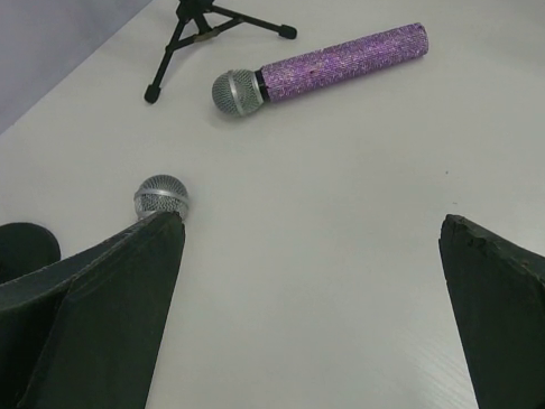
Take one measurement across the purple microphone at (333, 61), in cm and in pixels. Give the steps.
Actual span ≈ 23.5 cm
Endpoints: (215, 100), (424, 31)
Span in the image = √((424 - 215)² + (100 - 31)²) = 220 px
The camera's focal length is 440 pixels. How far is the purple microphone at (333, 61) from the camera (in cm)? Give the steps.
Distance = focal length · actual span / span in the image = 440 · 23.5 / 220 = 47.0 cm
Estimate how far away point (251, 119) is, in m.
0.489
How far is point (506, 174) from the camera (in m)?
0.412
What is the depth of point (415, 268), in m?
0.383
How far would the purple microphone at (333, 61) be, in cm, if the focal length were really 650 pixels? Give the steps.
Distance = focal length · actual span / span in the image = 650 · 23.5 / 220 = 69.4 cm
